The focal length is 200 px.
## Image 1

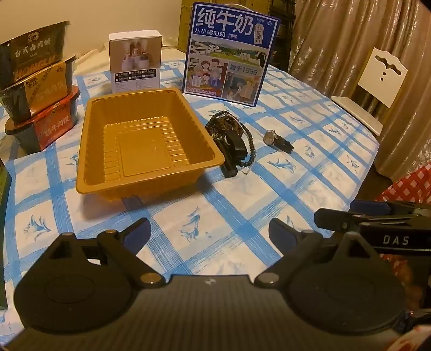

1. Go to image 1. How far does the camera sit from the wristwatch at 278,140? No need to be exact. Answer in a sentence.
The camera sees the wristwatch at 278,140 at a depth of 428 mm.
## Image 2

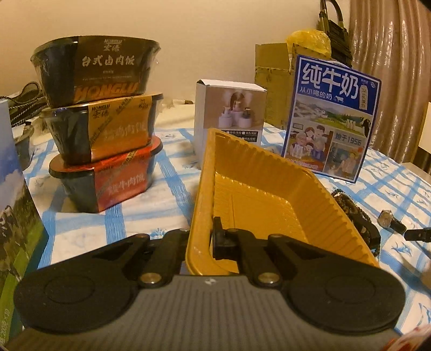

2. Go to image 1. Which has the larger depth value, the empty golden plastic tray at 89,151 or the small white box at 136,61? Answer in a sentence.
Of the empty golden plastic tray at 89,151 and the small white box at 136,61, the more remote from the camera is the small white box.
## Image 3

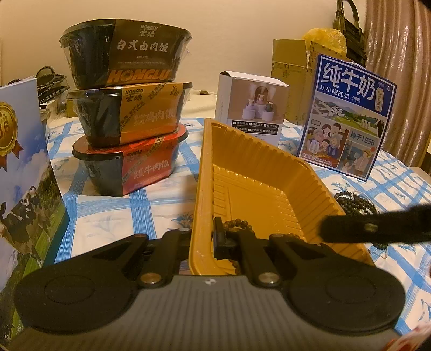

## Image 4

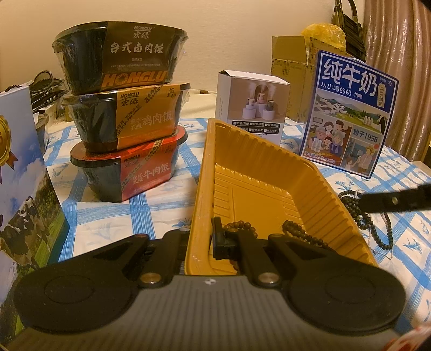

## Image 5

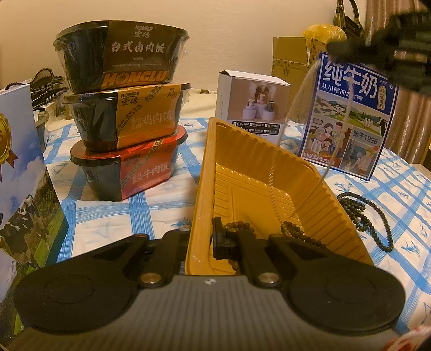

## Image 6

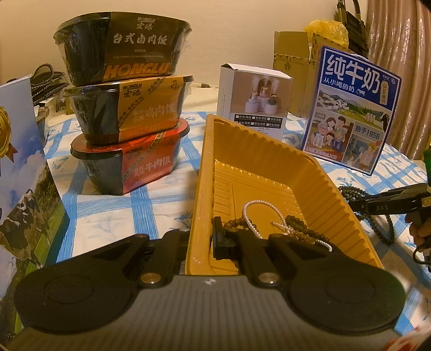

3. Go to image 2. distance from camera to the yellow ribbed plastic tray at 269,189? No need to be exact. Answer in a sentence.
The yellow ribbed plastic tray at 269,189 lies at roughly 339 mm from the camera.
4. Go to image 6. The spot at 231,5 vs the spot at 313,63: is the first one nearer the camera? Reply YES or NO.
NO.
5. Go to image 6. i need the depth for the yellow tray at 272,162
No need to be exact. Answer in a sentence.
In camera coordinates, the yellow tray at 272,162 has a depth of 327 mm.
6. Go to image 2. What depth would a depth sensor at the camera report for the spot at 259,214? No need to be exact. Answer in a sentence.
From where the picture was taken, the spot at 259,214 is about 274 mm away.
